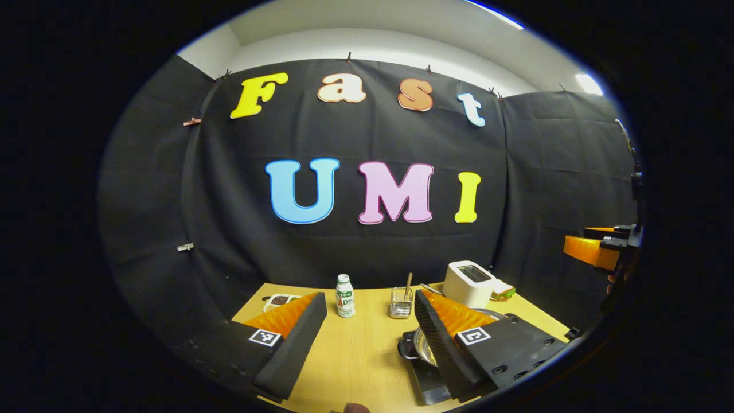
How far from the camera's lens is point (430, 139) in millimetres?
813

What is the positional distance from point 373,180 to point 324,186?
21.7cm

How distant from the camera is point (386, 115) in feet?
2.516

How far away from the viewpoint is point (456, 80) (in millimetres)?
794

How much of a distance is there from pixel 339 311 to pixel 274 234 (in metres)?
0.476

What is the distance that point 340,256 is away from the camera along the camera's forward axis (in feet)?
2.704

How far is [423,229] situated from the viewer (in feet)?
2.833

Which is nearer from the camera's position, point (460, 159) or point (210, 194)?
point (210, 194)

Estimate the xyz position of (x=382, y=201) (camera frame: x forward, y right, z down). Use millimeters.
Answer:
(816, 66, -40)

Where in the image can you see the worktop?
[355, 355]

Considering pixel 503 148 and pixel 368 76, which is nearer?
pixel 368 76

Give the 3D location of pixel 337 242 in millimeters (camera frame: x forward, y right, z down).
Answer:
(814, -136, 173)

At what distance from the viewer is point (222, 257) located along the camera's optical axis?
70.5 centimetres

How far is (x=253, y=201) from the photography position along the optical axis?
2.371 feet

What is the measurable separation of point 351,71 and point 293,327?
43.12 inches

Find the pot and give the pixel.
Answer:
(421, 344)

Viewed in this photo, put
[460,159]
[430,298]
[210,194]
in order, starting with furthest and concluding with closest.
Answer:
[460,159] → [210,194] → [430,298]

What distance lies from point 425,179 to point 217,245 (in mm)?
1119

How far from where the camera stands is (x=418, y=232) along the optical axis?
86.1 centimetres
